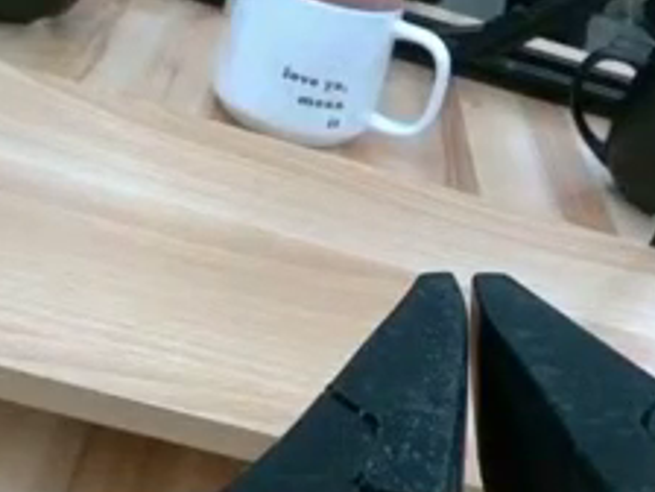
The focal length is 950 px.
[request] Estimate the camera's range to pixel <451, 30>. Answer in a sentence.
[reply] From the viewpoint of this photo, pixel <451, 30> is 73.7 centimeters away.
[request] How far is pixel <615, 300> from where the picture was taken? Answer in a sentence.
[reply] The range from the camera to pixel <615, 300> is 41.2 centimeters.
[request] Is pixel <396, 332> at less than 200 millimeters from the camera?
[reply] Yep.
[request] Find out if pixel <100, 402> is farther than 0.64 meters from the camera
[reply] Nope.
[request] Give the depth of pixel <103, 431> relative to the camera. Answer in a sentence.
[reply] From where the picture was taken, pixel <103, 431> is about 32.2 centimeters away.
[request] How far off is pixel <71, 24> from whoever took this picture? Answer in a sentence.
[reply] In camera coordinates, pixel <71, 24> has a depth of 61.3 centimeters.
